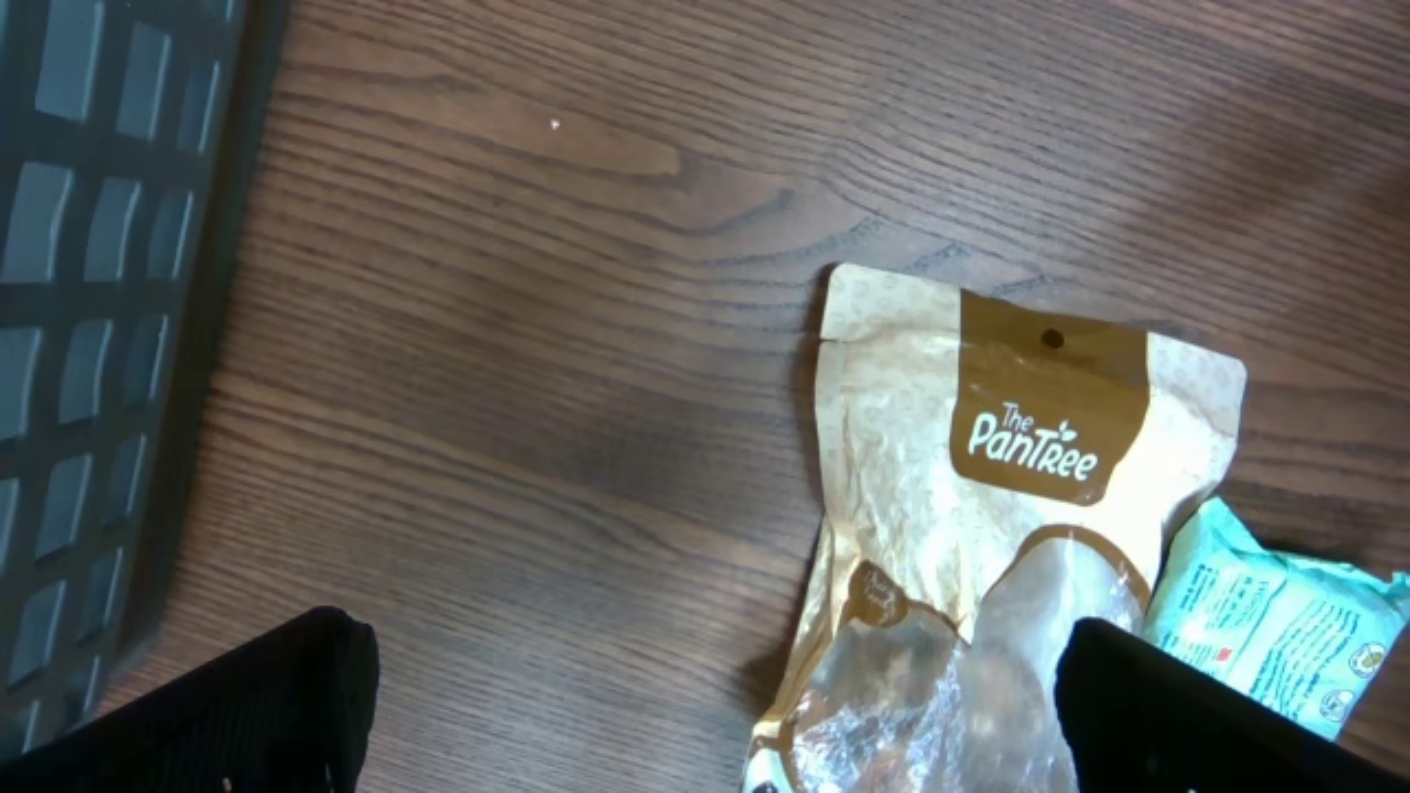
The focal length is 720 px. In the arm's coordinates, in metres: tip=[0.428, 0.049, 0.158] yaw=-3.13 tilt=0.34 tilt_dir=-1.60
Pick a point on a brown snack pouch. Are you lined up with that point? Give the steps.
Brown snack pouch: at (1029, 428)
Where the gripper would land: (700, 439)
Offset right in the picture ≈ 0.105 m
Offset up in the picture ≈ 0.009 m
Picture right, in the arm's axes = (cos(yaw), sin(yaw)) = (cos(-3.13), sin(-3.13)) = (-1.000, -0.012)
Picture up, in the arm's axes = (-sin(yaw), cos(yaw)) = (0.012, -1.000)
Move = offset right * picture right + offset up * picture up = 0.105 * (-1.000, -0.012) + 0.009 * (0.012, -1.000) = (-0.105, -0.010) m
Goal = tip + move = (0.428, 0.049) + (-0.105, -0.010) = (0.323, 0.039) m
Length of the move = sqrt((-0.105)^2 + (-0.010)^2) = 0.105 m
Lined up (within 0.02 m)? 0.105 >= 0.02, so no
